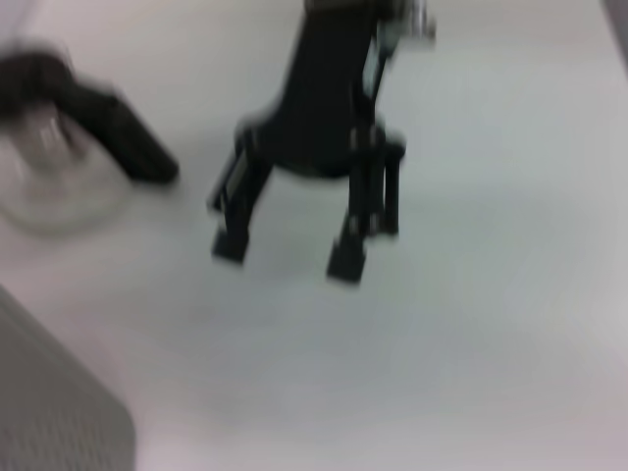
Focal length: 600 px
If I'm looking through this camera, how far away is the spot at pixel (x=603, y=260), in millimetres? Around 402 mm.
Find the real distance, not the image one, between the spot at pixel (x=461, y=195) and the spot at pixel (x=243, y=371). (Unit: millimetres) About 206 mm, straight-line.
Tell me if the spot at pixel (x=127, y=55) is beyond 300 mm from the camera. yes
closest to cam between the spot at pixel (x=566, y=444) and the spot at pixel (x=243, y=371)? That would be the spot at pixel (x=566, y=444).
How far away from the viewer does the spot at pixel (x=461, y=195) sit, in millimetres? Estimated at 450 mm.
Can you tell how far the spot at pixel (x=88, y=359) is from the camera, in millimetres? Somewhere near 416 mm.
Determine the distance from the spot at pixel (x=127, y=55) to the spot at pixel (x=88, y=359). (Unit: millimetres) Roughly 337 mm.
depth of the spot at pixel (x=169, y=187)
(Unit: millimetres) It's roughly 471 mm from the lens.
